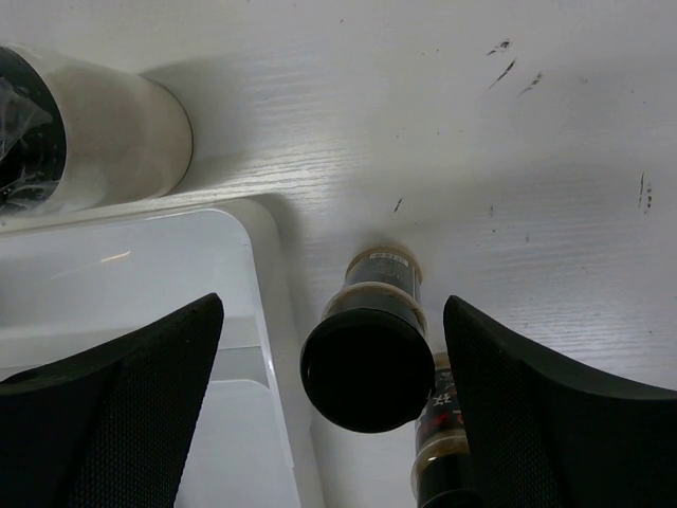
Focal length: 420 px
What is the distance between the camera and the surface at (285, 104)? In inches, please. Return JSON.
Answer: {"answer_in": 8.3}
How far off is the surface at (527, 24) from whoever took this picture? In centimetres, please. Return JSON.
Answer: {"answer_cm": 18.9}
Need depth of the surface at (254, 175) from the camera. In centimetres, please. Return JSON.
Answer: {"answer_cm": 22.1}
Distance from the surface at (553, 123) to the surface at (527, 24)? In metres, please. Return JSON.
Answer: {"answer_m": 0.046}
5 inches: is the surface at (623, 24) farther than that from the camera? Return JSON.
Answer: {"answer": true}
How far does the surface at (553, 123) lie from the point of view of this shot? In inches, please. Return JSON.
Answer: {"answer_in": 7.7}
